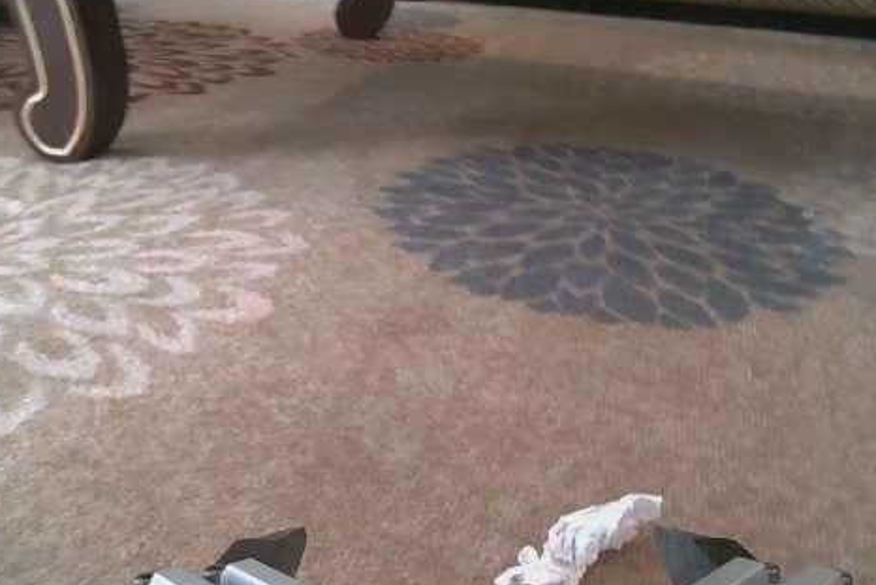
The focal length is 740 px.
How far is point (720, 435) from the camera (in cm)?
37.1
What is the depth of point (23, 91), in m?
0.649
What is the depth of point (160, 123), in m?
0.766
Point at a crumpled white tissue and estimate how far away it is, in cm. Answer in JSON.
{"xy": [579, 544], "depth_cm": 28.8}
